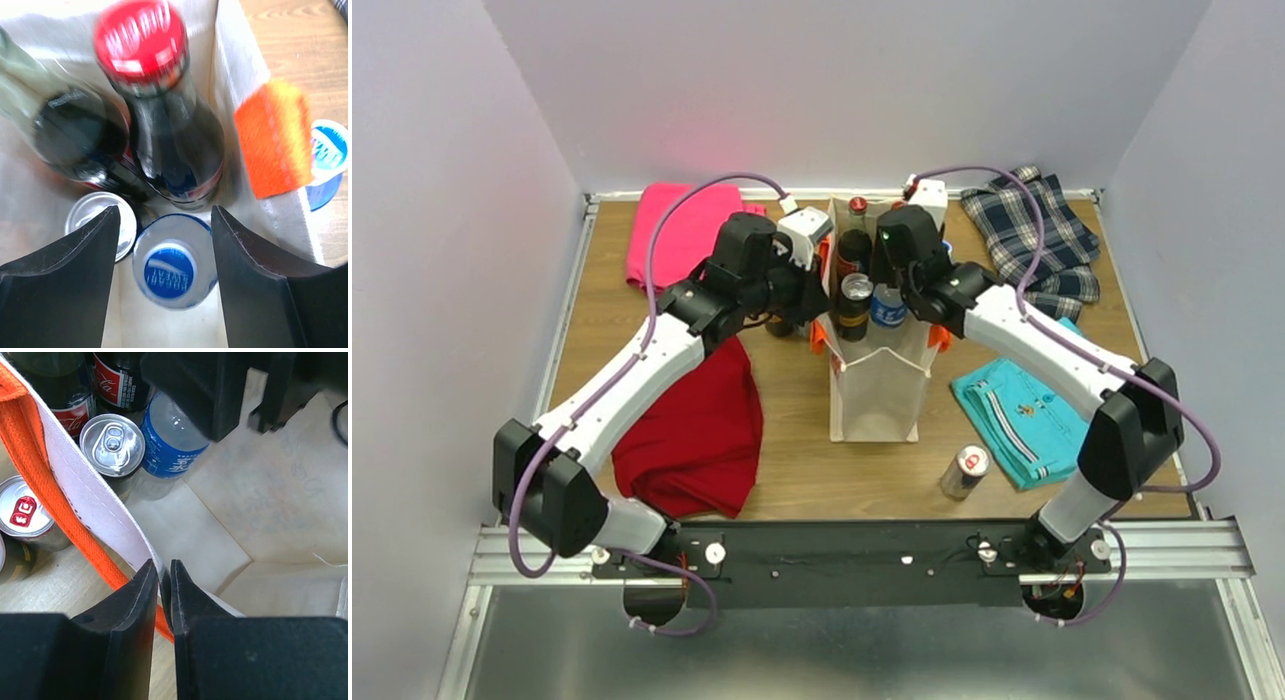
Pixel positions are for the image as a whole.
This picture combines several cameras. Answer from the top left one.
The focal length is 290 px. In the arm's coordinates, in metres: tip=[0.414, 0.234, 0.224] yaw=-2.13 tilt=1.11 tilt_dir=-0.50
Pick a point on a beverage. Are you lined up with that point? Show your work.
Beverage: pixel (174, 272)
Spot straight below the gripper: (172, 218)
Error right in the picture ≈ 0.005 m
Error up in the picture ≈ -0.029 m
Picture right, in the arm's axes = (cos(yaw), sin(yaw)) = (cos(-2.13), sin(-2.13)) = (-0.531, -0.848)
Picture up, in the arm's axes = (-sin(yaw), cos(yaw)) = (0.848, -0.531)
Move = error right · picture right + error up · picture up = 0.005 · (-0.531, -0.848) + (-0.029) · (0.848, -0.531) = (-0.027, 0.011) m
Goal = tip + move = (0.414, 0.234) + (-0.027, 0.011) = (0.387, 0.245) m
Length of the move = √((-0.027)² + 0.011²) = 0.029 m
Lined up (within 0.02 m)? 0.029 ≥ 0.02, so no
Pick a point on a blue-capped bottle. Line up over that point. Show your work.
Blue-capped bottle: pixel (330, 149)
Spot straight below the gripper: (172, 218)
Error right in the picture ≈ 0.085 m
Error up in the picture ≈ 0.030 m
Picture right, in the arm's axes = (cos(yaw), sin(yaw)) = (cos(-2.13), sin(-2.13)) = (-0.531, -0.848)
Picture up, in the arm's axes = (-sin(yaw), cos(yaw)) = (0.848, -0.531)
Move = error right · picture right + error up · picture up = 0.085 · (-0.531, -0.848) + 0.030 · (0.848, -0.531) = (-0.020, -0.088) m
Goal = tip + move = (0.414, 0.234) + (-0.020, -0.088) = (0.394, 0.146) m
Length of the move = √((-0.020)² + (-0.088)²) = 0.090 m
Lined up before moving (within 0.02 m)? 0.090 ≥ 0.02, so no
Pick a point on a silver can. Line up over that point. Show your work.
Silver can: pixel (85, 209)
Spot straight below the gripper: (172, 218)
Error right in the picture ≈ -0.069 m
Error up in the picture ≈ 0.010 m
Picture right, in the arm's axes = (cos(yaw), sin(yaw)) = (cos(-2.13), sin(-2.13)) = (-0.531, -0.848)
Picture up, in the arm's axes = (-sin(yaw), cos(yaw)) = (0.848, -0.531)
Move = error right · picture right + error up · picture up = -0.069 · (-0.531, -0.848) + 0.010 · (0.848, -0.531) = (0.045, 0.053) m
Goal = tip + move = (0.414, 0.234) + (0.045, 0.053) = (0.459, 0.287) m
Length of the move = √(0.045² + 0.053²) = 0.070 m
Lined up before moving (within 0.02 m)? 0.070 ≥ 0.02, so no
